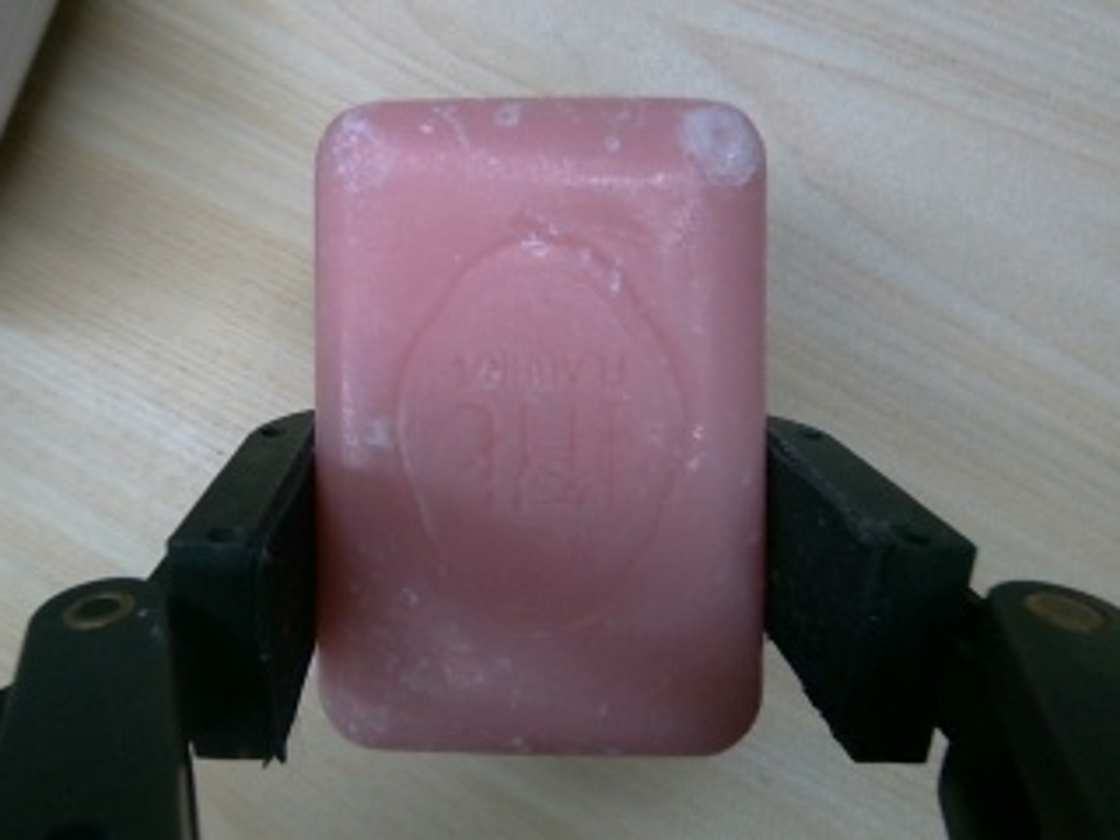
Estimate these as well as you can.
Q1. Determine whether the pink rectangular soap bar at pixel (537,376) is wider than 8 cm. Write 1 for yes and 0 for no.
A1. 0

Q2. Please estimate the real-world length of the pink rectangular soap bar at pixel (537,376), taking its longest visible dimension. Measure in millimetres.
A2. 71 mm.

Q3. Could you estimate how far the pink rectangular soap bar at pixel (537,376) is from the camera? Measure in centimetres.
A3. 8.1 cm.

